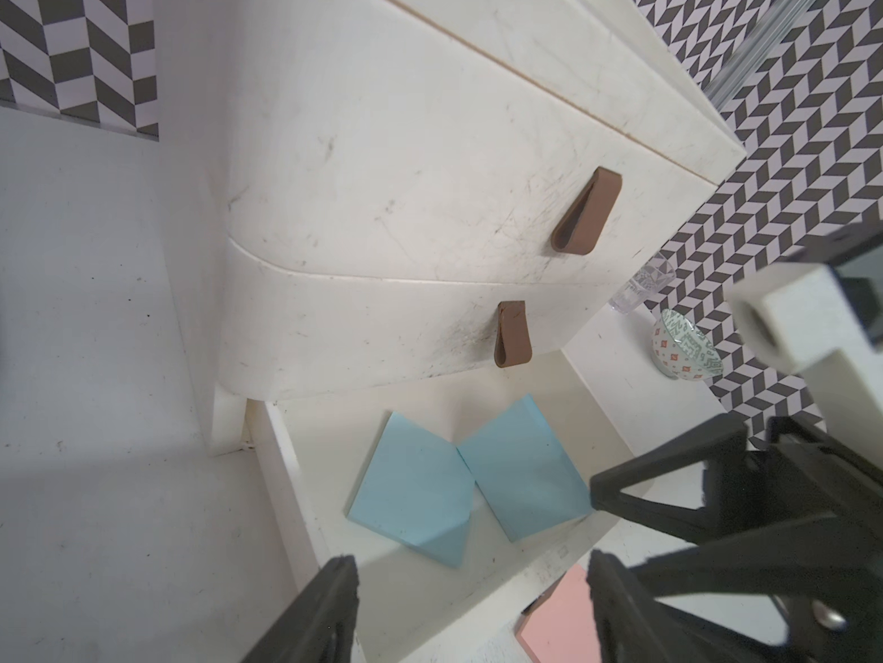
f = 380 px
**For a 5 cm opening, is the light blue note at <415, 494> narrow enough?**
No.

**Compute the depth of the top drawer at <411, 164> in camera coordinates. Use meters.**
0.115 m.

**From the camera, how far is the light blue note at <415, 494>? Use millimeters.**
267 mm.

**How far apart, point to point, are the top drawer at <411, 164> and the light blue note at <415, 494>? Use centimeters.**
21.4 cm.

